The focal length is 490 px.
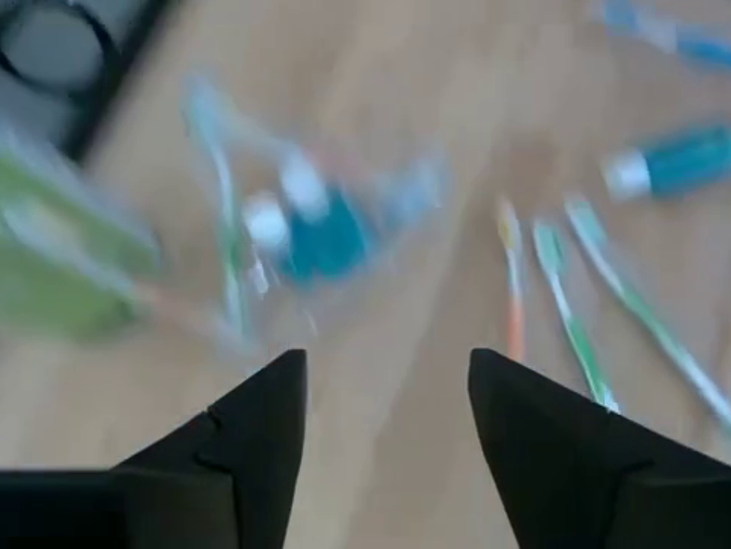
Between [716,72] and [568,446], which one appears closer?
[568,446]

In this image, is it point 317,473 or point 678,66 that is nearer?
point 317,473

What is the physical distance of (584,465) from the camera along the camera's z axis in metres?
0.07

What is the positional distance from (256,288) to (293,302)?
2.9 centimetres

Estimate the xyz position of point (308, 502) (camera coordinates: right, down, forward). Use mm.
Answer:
(-38, 150, 321)

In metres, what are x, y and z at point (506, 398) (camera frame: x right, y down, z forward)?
(0.025, 0.022, 0.088)

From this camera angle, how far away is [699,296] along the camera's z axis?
13.73 inches

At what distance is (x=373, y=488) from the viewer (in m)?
0.32

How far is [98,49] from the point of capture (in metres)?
0.41

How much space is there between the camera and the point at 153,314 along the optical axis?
0.35 metres

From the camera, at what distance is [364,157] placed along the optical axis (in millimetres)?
381

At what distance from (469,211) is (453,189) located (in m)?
0.02

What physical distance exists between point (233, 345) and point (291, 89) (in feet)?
0.69

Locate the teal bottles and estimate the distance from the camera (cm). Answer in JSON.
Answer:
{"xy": [314, 227], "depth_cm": 29.1}

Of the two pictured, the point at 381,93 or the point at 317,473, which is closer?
the point at 317,473

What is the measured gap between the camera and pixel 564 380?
1.105 feet

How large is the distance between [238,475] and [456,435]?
0.29 meters

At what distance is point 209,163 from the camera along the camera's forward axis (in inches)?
15.07
